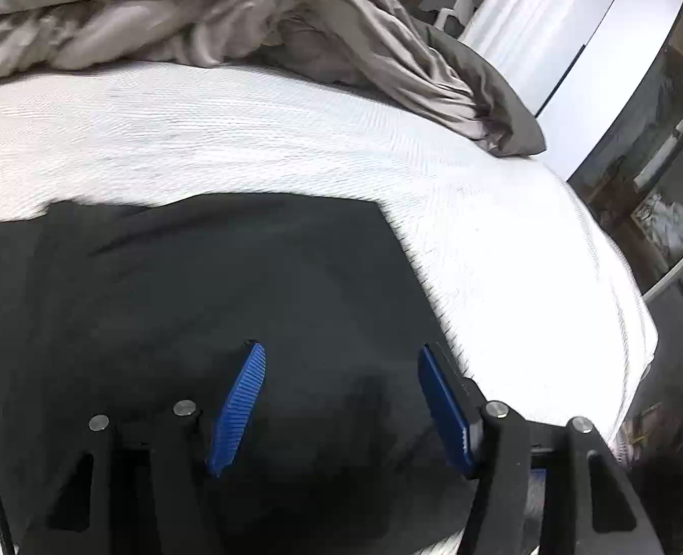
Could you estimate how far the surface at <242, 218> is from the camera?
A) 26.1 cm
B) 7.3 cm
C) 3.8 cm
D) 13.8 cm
A) 26.1 cm

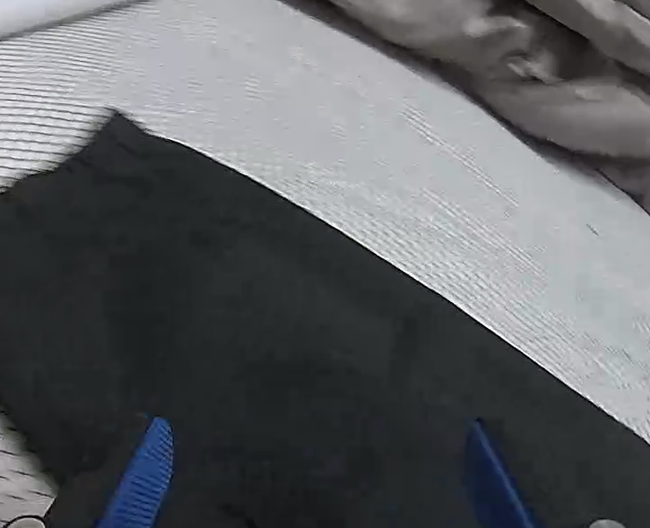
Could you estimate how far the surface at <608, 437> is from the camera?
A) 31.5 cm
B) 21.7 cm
A) 31.5 cm

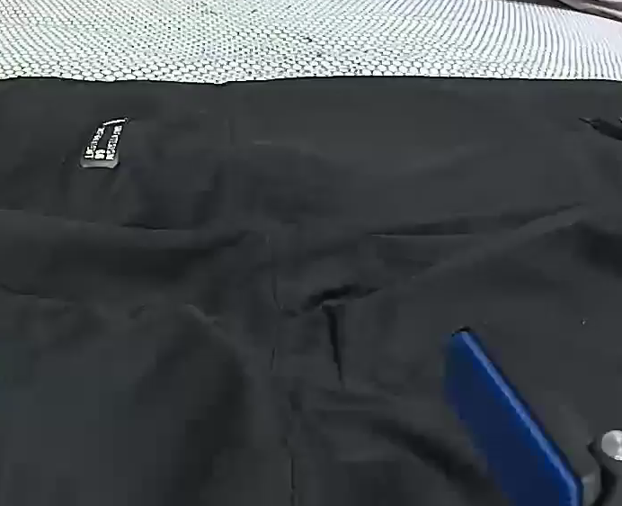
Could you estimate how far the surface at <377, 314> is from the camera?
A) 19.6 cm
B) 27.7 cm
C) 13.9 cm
B) 27.7 cm

